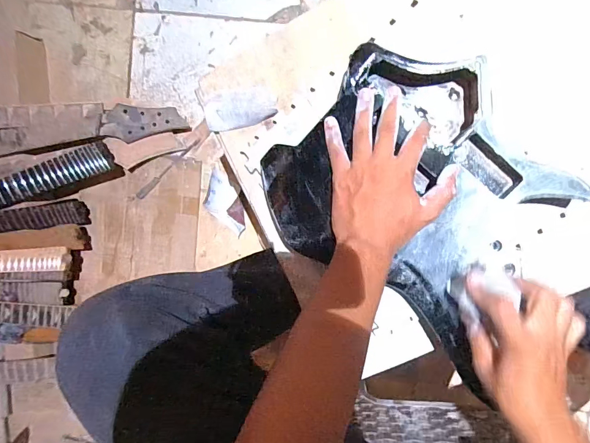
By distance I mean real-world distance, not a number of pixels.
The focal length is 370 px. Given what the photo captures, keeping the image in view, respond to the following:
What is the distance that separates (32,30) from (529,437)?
1.228m

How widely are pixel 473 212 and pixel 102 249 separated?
89.3cm

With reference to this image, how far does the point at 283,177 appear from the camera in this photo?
1.371ft

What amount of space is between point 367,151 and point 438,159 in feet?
0.261

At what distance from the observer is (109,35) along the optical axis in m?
0.912

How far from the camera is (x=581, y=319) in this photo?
340 mm

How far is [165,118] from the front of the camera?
0.855 meters

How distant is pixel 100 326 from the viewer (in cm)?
31.6

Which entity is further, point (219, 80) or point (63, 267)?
point (63, 267)

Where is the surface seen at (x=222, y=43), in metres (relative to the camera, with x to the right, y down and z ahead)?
(-0.167, -0.410, 0.858)

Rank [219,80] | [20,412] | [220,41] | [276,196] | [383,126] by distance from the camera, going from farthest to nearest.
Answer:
[20,412], [220,41], [219,80], [276,196], [383,126]

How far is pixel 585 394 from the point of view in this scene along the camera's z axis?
81.6 cm

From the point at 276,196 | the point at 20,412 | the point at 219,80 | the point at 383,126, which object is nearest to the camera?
the point at 383,126

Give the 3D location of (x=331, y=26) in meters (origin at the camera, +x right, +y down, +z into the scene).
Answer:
(0.045, -0.235, 0.441)

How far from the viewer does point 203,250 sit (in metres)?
0.934

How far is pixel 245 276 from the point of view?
459 millimetres

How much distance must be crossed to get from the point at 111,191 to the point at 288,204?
68.4cm

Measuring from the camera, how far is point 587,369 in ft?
2.685

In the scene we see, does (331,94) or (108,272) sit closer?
(331,94)

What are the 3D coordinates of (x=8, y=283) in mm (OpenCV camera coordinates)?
(-688, 150, 919)

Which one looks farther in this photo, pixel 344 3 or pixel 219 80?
pixel 219 80

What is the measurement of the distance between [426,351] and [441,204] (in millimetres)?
201

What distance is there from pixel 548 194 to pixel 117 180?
89.5 centimetres
